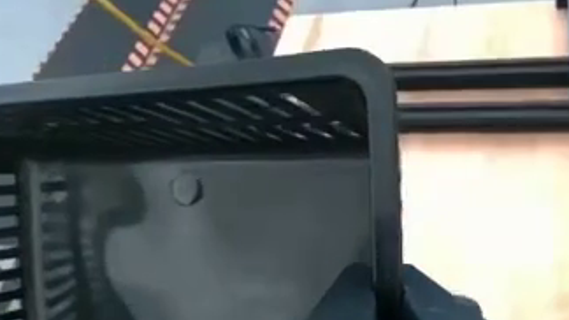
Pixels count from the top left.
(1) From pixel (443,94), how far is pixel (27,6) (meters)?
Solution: 2.460
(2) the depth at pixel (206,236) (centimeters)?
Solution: 17.5
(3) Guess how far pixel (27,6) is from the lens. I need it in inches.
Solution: 101.0
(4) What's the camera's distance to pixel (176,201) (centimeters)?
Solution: 18.0
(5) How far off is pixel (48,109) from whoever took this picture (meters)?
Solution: 0.136
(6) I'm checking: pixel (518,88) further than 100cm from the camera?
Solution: No
